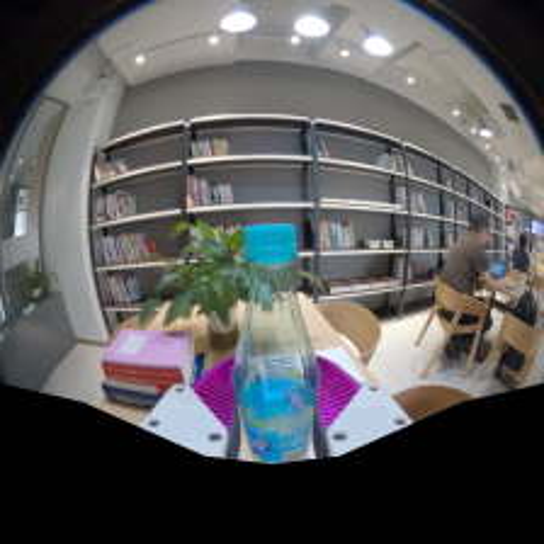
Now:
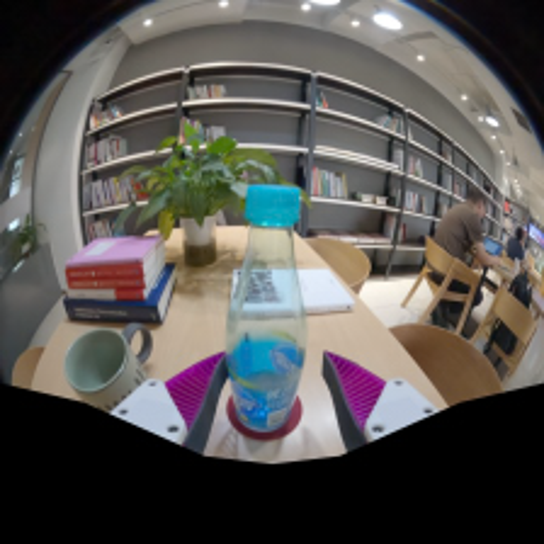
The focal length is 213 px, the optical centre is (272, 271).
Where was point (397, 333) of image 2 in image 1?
[404, 396]
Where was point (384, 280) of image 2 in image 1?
[398, 320]
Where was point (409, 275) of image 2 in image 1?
[421, 311]
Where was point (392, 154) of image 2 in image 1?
[394, 193]
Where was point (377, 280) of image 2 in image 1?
[391, 321]
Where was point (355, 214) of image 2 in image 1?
[365, 262]
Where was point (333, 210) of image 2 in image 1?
[343, 259]
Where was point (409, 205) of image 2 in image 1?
[415, 242]
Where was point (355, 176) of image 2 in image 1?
[361, 222]
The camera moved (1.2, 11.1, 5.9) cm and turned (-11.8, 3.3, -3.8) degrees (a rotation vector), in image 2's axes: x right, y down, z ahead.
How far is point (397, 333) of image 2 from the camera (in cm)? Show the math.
Same point in image 1: (404, 396)
Lens distortion: too large to triangulate
Estimated depth: about 39.9 cm
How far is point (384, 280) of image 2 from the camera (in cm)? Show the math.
Same point in image 1: (398, 320)
Lens distortion: too large to triangulate
Estimated depth: about 212.9 cm
